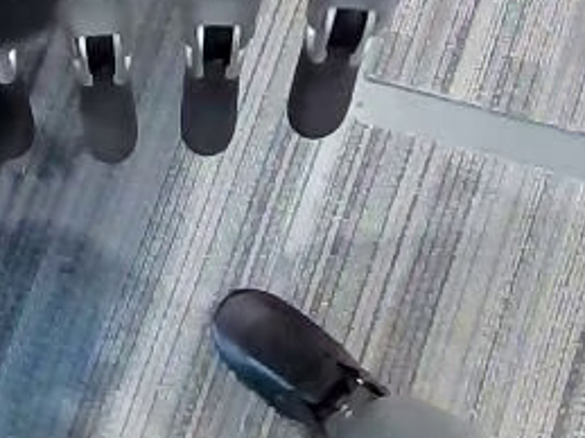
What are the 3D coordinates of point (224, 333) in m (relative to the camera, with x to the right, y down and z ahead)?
(-0.049, 0.084, 0.527)

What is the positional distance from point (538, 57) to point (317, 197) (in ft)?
0.642

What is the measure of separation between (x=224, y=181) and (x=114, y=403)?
0.194 m

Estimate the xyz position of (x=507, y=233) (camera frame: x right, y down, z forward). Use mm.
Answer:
(152, 13, 580)

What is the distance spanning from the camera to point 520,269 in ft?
1.886

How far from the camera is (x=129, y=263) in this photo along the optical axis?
1.797 feet

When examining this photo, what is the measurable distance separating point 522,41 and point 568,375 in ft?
0.832

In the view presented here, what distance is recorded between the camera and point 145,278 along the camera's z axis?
21.54 inches

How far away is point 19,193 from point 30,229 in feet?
0.101

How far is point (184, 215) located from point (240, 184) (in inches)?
1.99

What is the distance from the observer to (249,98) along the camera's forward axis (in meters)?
0.583

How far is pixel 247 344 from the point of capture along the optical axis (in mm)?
516

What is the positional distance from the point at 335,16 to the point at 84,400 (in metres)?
0.446

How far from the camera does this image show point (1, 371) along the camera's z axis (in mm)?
519

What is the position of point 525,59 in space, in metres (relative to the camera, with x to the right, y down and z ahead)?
(0.168, -0.118, 0.614)

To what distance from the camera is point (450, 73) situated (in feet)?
1.994

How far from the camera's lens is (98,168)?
1.830 ft

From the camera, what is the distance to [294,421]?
0.530 metres
